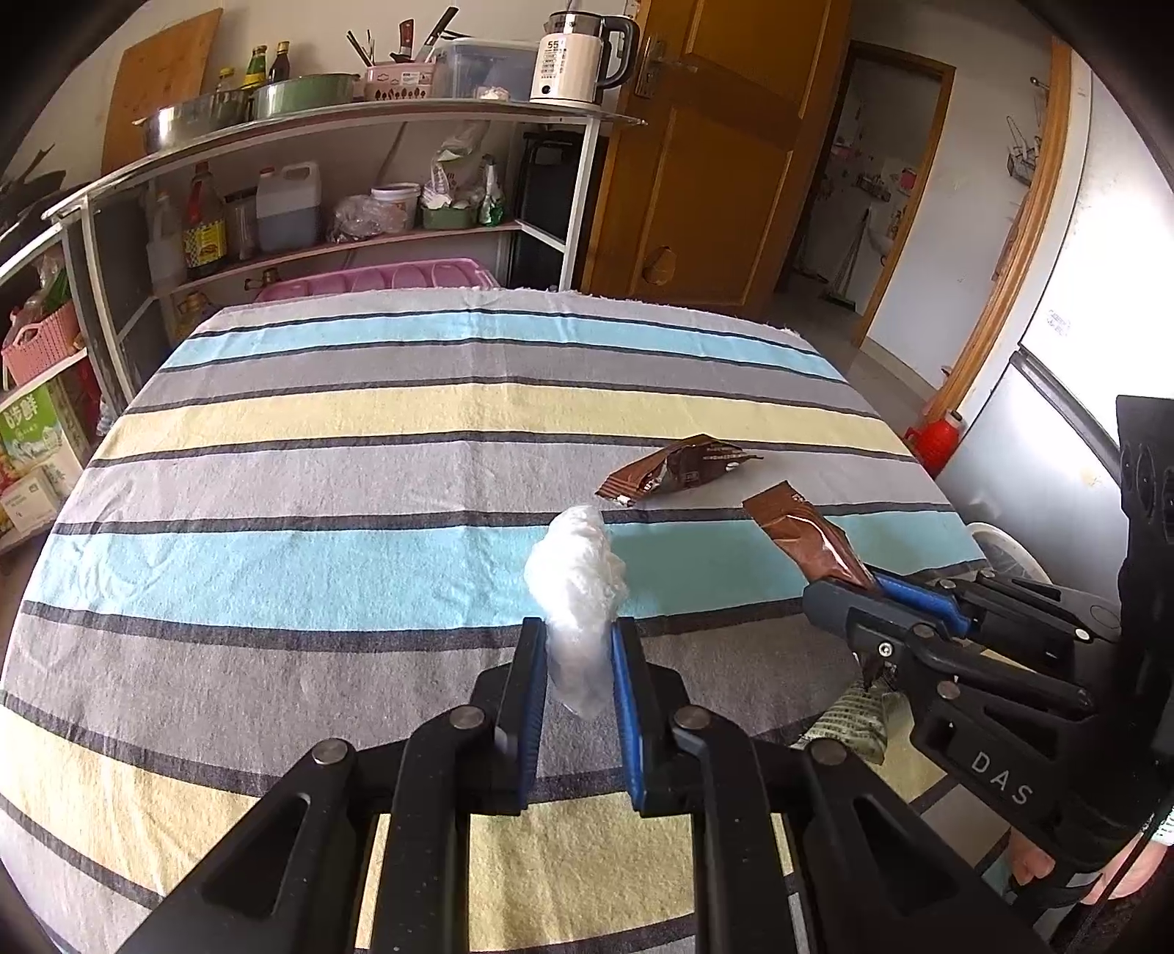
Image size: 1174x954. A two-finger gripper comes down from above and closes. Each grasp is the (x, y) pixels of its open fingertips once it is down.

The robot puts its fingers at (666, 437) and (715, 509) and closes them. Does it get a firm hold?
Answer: Yes

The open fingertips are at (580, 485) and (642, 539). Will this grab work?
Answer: No

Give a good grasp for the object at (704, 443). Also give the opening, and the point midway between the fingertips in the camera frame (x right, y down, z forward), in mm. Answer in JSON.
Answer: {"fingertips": [[639, 443], [732, 510]], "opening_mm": 55, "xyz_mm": [47, -18, 204]}

